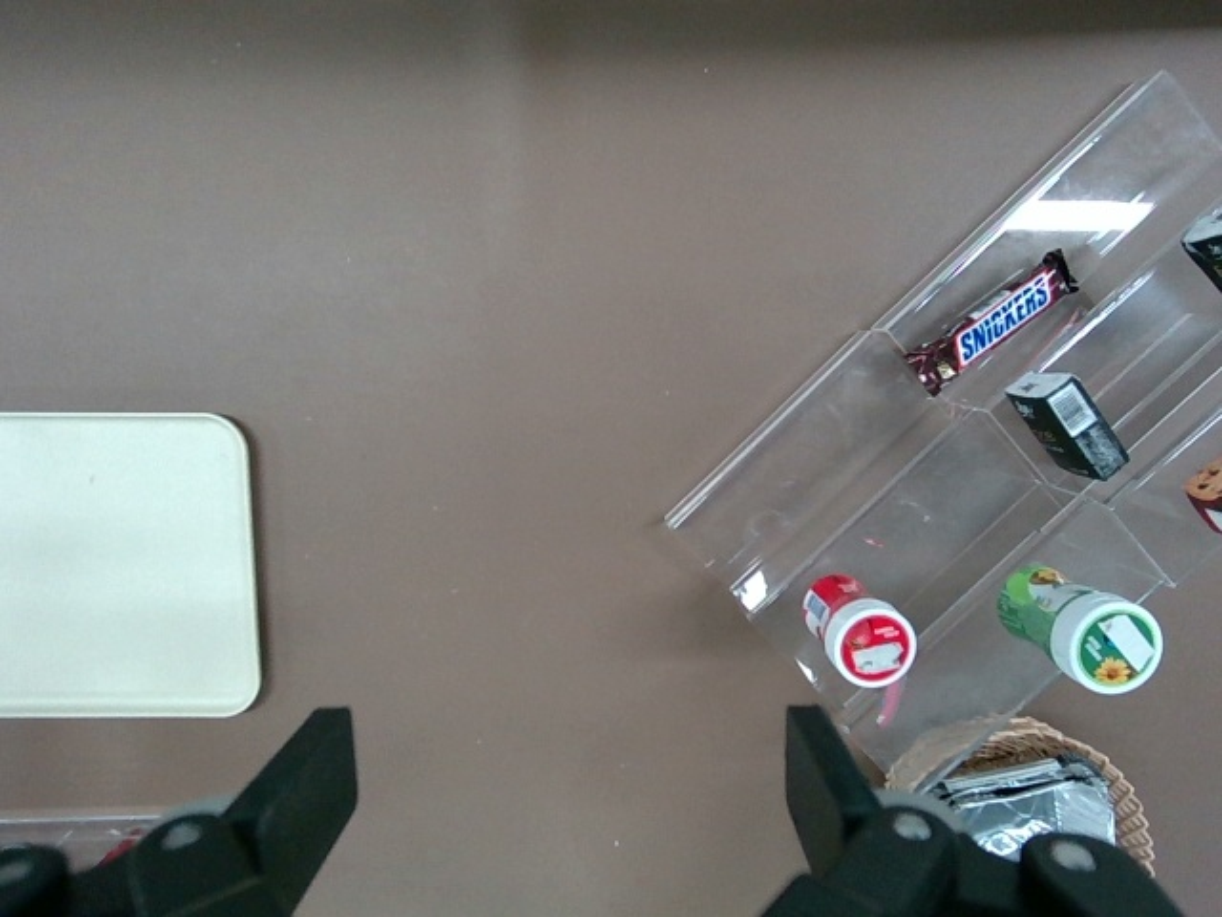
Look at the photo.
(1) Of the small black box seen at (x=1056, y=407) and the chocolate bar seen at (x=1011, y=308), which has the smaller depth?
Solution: small black box
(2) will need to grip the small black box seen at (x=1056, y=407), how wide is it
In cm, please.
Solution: 4
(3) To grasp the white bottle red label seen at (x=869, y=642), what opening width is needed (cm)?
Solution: 5
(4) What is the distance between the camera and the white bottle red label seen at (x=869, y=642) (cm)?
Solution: 44
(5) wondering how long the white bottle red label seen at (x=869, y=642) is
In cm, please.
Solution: 8
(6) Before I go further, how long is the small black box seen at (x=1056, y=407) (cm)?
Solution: 8
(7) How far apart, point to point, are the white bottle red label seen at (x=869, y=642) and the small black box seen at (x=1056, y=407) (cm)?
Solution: 18
